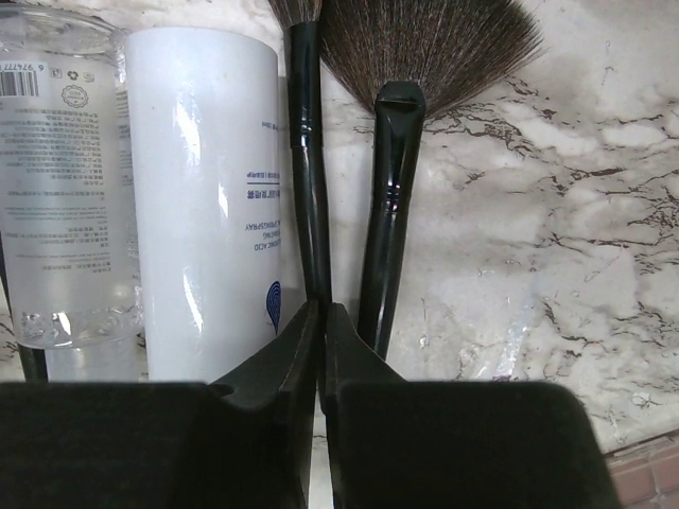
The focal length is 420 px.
**Can you tell how far point (523, 44) is from the camera?
Options: 7 centimetres | 15 centimetres**
15 centimetres

**Depth to point (616, 300), please.
Options: 17 centimetres | 77 centimetres | 36 centimetres**
17 centimetres

**I want to know how far point (346, 224) is from the camera.
Options: 16 centimetres | 23 centimetres**
16 centimetres

**Relative to the camera, is point (332, 356) farther off than point (429, 300)?
Options: Yes | No**
No

**how far is point (658, 92) from point (332, 356) in real life
Options: 28 centimetres | 16 centimetres | 50 centimetres | 9 centimetres**
16 centimetres

